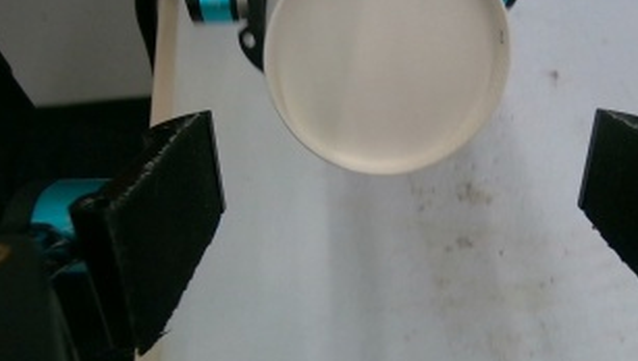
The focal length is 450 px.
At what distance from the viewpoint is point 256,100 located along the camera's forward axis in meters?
0.297

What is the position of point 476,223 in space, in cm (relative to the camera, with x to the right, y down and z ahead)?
(9.1, 2.5, 25.4)

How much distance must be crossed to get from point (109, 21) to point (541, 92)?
4.018 feet

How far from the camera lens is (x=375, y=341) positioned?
0.229 metres

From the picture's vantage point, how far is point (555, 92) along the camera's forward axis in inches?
11.49

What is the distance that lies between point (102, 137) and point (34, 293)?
41.9 cm

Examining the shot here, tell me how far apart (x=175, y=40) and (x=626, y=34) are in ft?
1.090

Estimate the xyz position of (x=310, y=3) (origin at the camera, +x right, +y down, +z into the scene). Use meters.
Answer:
(-0.002, -0.040, 0.100)

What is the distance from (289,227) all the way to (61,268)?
185 millimetres

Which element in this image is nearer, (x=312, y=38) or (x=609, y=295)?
(x=312, y=38)

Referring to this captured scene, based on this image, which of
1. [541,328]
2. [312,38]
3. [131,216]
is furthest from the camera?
[541,328]

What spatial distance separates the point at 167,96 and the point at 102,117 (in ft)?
0.871

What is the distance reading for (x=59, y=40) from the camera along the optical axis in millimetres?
1207

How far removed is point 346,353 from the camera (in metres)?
0.228

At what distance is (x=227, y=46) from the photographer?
0.319 m

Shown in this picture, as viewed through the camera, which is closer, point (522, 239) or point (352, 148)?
point (352, 148)

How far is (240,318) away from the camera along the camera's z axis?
0.779 feet

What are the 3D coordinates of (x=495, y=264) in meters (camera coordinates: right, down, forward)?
(0.098, 0.046, 0.243)

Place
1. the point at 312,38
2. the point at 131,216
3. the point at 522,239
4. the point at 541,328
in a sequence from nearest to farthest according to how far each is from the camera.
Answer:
1. the point at 131,216
2. the point at 312,38
3. the point at 541,328
4. the point at 522,239

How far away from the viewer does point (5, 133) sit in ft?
1.493

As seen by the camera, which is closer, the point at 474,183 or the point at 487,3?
the point at 487,3

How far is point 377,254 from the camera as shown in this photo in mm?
248
